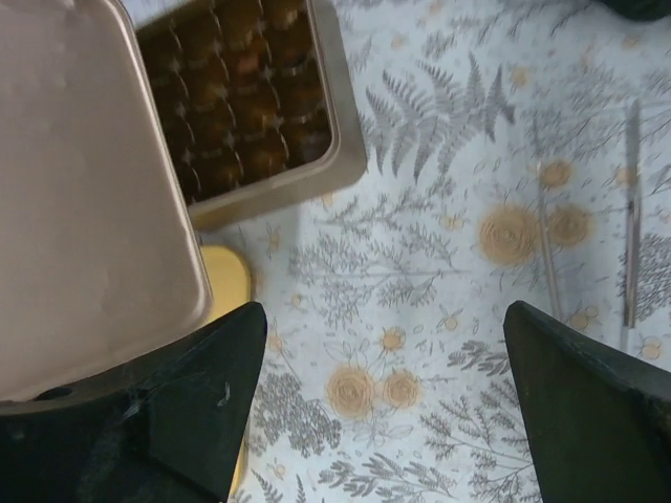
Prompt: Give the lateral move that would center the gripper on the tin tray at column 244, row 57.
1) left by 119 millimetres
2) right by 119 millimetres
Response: 1) left by 119 millimetres

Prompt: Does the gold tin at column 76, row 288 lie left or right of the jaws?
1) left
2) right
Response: 1) left

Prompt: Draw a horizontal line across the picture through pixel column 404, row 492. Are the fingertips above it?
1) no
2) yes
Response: 2) yes

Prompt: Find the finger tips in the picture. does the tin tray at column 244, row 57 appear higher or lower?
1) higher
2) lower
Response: 1) higher

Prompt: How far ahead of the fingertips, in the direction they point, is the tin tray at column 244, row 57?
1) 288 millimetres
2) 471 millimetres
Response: 1) 288 millimetres

